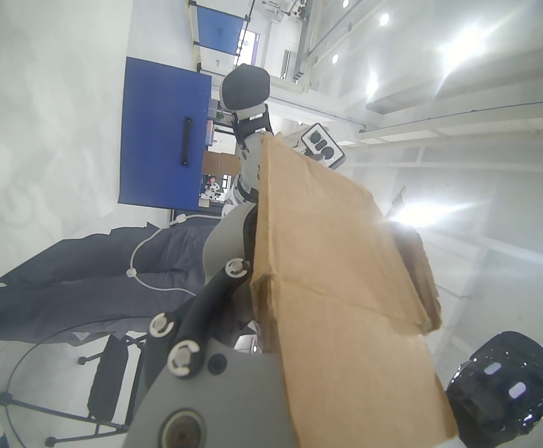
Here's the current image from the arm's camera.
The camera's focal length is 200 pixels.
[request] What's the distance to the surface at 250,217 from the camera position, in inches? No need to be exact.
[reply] About 4 in
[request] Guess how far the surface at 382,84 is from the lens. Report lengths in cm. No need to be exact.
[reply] About 445 cm
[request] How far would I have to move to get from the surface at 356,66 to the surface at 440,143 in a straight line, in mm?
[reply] About 2691 mm
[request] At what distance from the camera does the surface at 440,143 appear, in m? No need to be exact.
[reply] About 4.13 m
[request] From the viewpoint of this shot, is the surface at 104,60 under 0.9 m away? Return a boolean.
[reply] True
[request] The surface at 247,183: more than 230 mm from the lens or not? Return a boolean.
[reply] True
